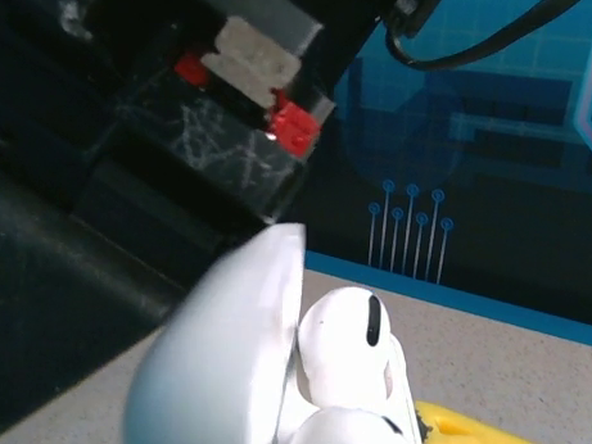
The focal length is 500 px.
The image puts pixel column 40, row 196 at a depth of 7 cm.
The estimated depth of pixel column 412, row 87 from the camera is 65 cm.
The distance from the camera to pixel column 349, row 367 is 7 cm.
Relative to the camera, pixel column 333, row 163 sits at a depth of 75 cm.
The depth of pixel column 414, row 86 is 65 cm.
